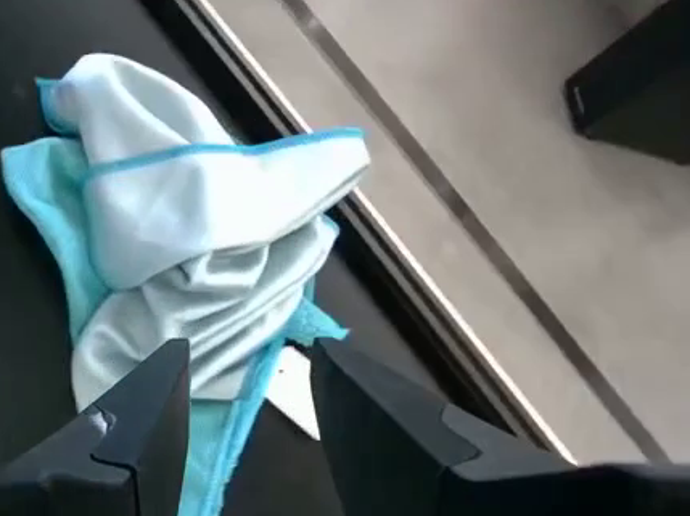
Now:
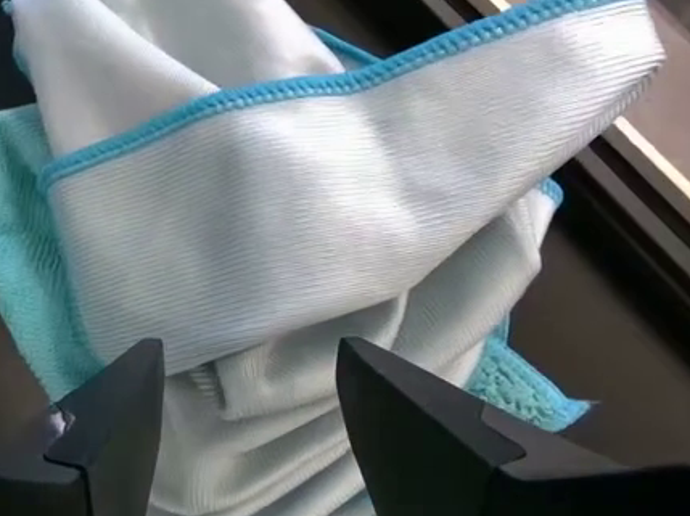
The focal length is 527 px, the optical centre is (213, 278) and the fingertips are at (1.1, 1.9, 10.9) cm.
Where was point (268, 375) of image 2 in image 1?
[206, 272]
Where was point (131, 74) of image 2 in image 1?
[144, 129]
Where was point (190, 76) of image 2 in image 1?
[173, 134]
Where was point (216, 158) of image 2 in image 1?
[188, 174]
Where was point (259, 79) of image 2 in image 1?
[206, 141]
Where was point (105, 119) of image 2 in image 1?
[126, 148]
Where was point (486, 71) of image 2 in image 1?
[304, 157]
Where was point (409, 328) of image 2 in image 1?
[267, 272]
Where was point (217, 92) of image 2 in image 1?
[189, 144]
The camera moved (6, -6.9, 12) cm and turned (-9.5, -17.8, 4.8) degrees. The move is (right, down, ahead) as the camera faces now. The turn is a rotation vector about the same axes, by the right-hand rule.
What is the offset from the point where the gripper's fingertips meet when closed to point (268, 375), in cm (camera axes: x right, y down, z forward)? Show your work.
Match in image 1: (206, 272)
Lens distortion: small
With the camera's turn undone = (206, 272) rotated by (9.5, 17.8, -4.8) degrees = (372, 174)
Shift in y = 174 - 375 = -201 px
Pixels from centre = 174 - 278 = -104 px
Depth = (focal length * move down - pixels from centre * move ahead) / shift = (527 * (-6.9) - (-104) * 12) / (-201) = (-3636.3 - (-1248)) / (-201) = -2388.3 / (-201) = 11.9 cm
Right of the camera = (x - centre x) * depth / focal length = (268 - 213) * 11.9 / 527 = 1.2 cm
Down from the camera = (y - centre y) * depth / focal length = (375 - 278) * 11.9 / 527 = 2.2 cm
From the fingertips = (right, down, depth) - fingertips = (1.2, 2.2, 11.9) - (1.1, 1.9, 10.9) = (0.1, 0.3, 1.0) cm
Between the fingers? maybe
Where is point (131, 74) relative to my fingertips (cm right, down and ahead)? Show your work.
Match in image 1: (144, 129)
Lens distortion: small
With the camera's turn undone = (144, 129) rotated by (9.5, 17.8, -4.8) degrees = (293, 27)
Shift in x = 293 - 131 = 162 px
Pixels from centre = 293 - 213 = 80 px
Depth = (focal length * move right - pixels from centre * move ahead) / shift = (527 * 6 - 80 * 12) / 162 = (3162 - 960) / 162 = 2202 / 162 = 13.6 cm
Right of the camera = (x - centre x) * depth / focal length = (131 - 213) * 13.6 / 527 = -2.1 cm
Down from the camera = (y - centre y) * depth / focal length = (74 - 278) * 13.6 / 527 = -5.3 cm
From the fingertips = (right, down, depth) - fingertips = (-2.1, -5.3, 13.6) - (1.1, 1.9, 10.9) = (-3.2, -7.2, 2.7) cm
Between the fingers? no
